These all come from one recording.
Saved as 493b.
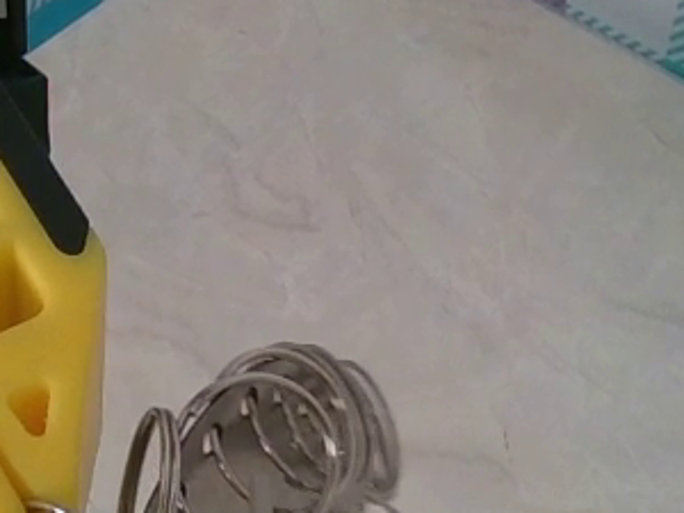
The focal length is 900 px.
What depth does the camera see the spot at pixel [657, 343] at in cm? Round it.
51 cm.

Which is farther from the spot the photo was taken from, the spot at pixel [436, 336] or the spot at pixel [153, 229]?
The spot at pixel [153, 229].

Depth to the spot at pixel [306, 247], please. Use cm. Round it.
59 cm.

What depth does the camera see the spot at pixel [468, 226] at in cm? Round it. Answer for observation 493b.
58 cm.

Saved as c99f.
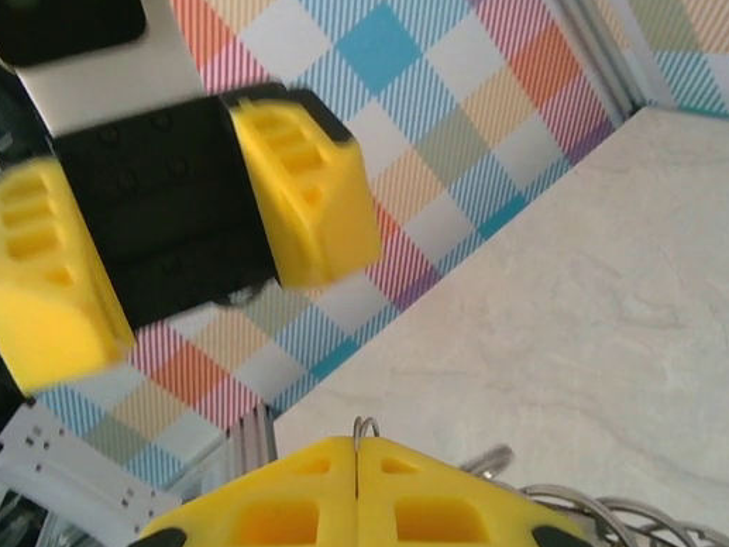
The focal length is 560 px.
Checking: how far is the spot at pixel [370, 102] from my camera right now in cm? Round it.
74 cm.

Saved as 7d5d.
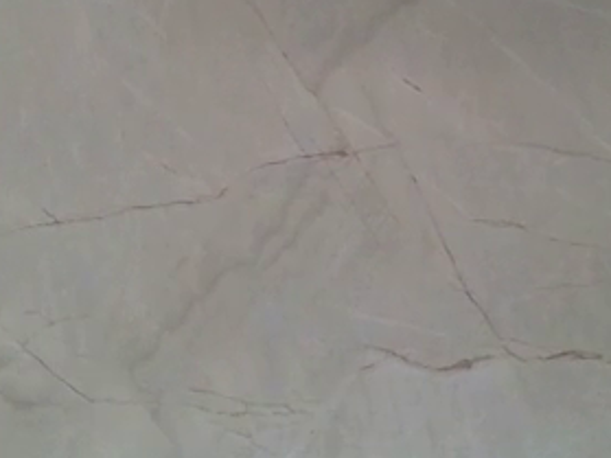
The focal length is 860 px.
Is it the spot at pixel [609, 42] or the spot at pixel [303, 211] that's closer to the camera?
The spot at pixel [609, 42].

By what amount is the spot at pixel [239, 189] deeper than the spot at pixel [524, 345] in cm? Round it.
3 cm.

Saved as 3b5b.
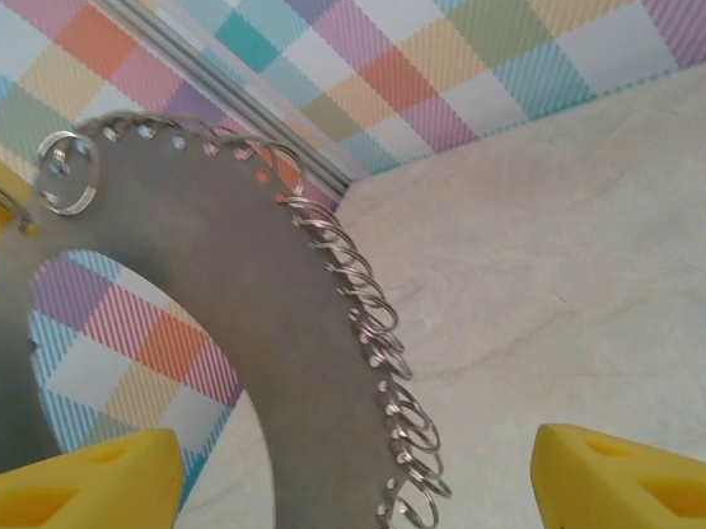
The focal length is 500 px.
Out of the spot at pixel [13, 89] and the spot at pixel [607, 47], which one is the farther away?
The spot at pixel [13, 89].

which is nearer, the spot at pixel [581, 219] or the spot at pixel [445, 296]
The spot at pixel [581, 219].

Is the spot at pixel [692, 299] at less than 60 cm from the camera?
Yes.

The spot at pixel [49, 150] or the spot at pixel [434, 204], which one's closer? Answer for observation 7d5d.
The spot at pixel [434, 204].

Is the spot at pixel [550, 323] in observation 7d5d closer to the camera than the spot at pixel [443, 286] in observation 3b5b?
Yes.

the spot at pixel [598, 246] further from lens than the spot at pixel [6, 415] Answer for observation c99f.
Yes.

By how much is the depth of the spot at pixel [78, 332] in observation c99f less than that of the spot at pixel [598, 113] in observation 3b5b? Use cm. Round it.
43 cm.

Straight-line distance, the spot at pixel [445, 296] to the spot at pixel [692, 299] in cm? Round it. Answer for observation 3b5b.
24 cm.

